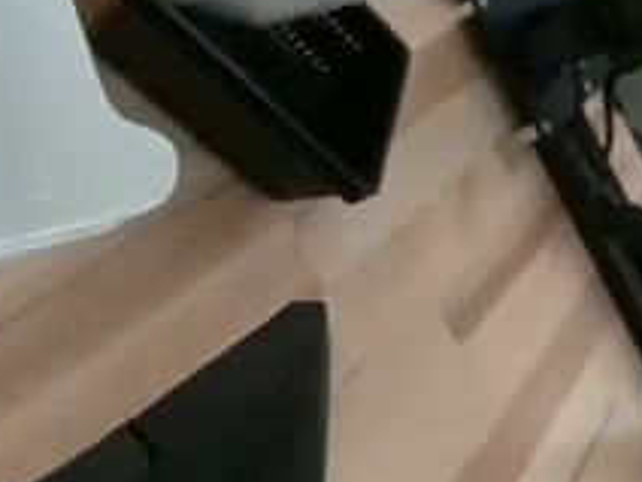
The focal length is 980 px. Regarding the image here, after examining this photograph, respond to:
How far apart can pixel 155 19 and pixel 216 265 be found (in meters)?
0.126

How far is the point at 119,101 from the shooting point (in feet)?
1.561

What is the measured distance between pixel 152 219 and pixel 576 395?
1.257 ft

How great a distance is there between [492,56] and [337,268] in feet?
0.946

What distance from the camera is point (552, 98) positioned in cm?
76.0

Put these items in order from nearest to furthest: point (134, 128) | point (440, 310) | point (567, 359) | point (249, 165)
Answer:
point (134, 128), point (249, 165), point (440, 310), point (567, 359)

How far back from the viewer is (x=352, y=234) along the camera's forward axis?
0.576 m

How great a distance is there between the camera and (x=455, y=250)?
2.133 ft

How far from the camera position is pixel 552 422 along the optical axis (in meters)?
0.679

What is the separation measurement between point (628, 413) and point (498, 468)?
195mm

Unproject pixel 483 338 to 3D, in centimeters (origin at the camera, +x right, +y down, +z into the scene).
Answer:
(10.8, 6.3, 64.5)

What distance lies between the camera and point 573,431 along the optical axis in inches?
27.38

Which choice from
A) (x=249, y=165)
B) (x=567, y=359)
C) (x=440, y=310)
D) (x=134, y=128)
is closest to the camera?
(x=134, y=128)

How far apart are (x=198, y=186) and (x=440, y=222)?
20.7 centimetres

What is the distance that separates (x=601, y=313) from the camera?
30.70 inches

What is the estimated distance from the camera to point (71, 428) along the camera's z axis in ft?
1.345

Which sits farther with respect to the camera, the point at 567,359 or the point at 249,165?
the point at 567,359

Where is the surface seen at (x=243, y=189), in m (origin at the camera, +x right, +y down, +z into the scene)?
(-0.039, -0.028, 0.519)

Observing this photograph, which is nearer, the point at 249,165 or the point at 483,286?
the point at 249,165

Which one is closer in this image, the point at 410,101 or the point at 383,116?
the point at 383,116

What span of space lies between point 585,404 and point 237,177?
1.136 feet

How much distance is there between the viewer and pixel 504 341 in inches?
26.08

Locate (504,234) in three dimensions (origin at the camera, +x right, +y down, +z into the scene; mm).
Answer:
(133, -5, 702)
